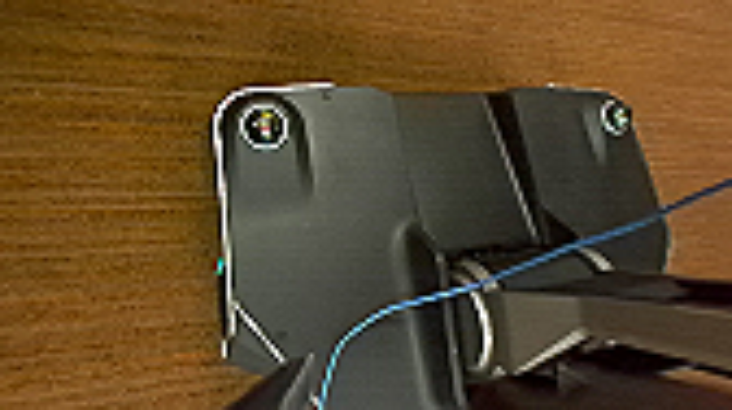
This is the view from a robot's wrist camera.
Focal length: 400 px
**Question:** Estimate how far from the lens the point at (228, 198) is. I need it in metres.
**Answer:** 0.434 m or so.

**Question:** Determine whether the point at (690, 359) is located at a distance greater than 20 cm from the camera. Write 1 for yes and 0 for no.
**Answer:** 1

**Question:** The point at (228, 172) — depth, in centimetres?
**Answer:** Approximately 43.9 cm.

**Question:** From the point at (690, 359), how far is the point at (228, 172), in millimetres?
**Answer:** The distance is about 426 mm.

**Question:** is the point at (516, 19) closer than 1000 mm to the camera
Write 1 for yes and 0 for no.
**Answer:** 1

